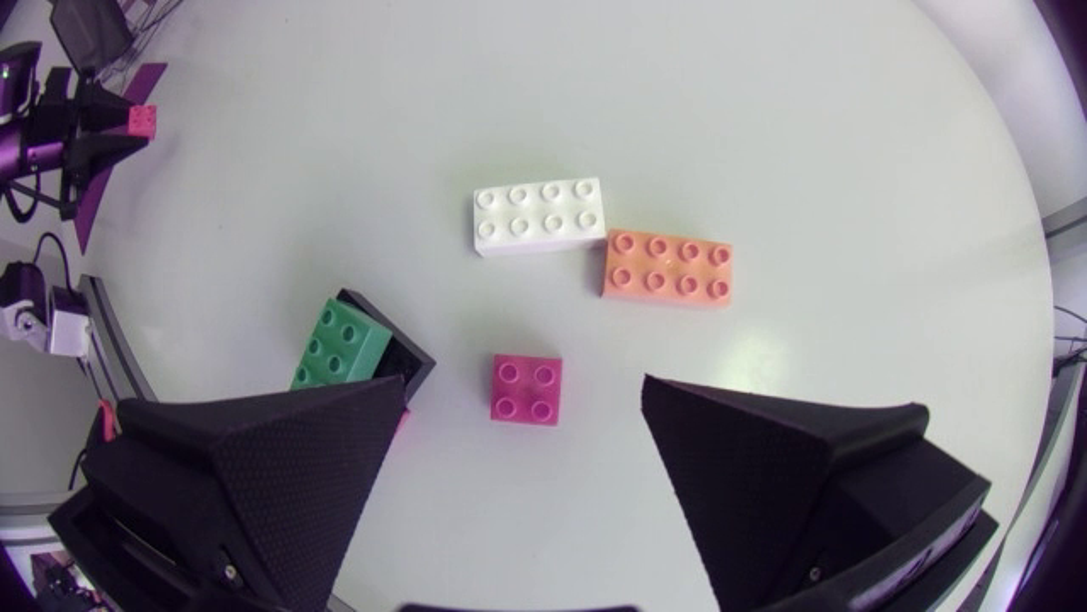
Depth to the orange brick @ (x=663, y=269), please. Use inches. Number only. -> 6.8
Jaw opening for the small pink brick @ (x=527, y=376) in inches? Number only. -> 1.2
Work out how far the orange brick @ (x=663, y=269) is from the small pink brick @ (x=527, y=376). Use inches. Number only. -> 3.1
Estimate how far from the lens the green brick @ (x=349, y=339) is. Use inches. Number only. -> 6.3
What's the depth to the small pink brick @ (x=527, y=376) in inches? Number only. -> 6.8
